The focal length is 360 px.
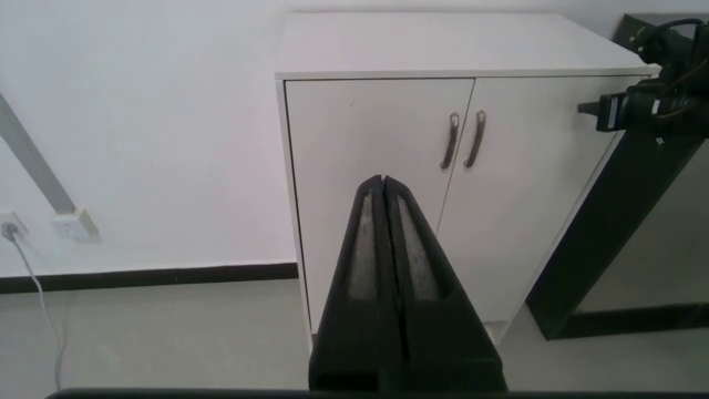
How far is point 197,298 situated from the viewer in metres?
0.967

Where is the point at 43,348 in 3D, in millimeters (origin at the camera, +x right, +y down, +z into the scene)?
(-749, 355, 872)

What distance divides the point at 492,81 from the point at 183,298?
91.3 cm

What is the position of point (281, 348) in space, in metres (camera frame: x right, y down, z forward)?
(-0.176, 0.360, 0.891)

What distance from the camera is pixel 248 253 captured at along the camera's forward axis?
94.7 cm

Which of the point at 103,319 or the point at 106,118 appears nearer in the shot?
the point at 106,118

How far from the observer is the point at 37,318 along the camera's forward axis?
91.9cm

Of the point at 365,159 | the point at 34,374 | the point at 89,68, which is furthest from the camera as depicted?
the point at 34,374

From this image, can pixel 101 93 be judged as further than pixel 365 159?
Yes

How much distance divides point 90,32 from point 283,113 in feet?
1.344

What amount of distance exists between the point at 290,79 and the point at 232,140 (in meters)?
0.371

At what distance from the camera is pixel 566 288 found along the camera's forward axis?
814 millimetres

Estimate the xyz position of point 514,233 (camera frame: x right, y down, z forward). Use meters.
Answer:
(0.275, 0.053, 0.620)

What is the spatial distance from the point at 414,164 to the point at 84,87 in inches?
22.96

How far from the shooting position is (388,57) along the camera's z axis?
428mm

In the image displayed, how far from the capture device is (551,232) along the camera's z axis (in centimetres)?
62.6

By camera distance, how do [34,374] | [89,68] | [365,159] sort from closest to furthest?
[365,159] → [89,68] → [34,374]

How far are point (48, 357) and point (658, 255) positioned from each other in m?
1.366

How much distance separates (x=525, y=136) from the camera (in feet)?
1.590

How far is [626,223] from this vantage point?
0.640 m

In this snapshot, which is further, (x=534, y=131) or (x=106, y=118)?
(x=106, y=118)

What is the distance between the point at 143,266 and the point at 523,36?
0.987 metres

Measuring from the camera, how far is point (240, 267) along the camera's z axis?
970 millimetres
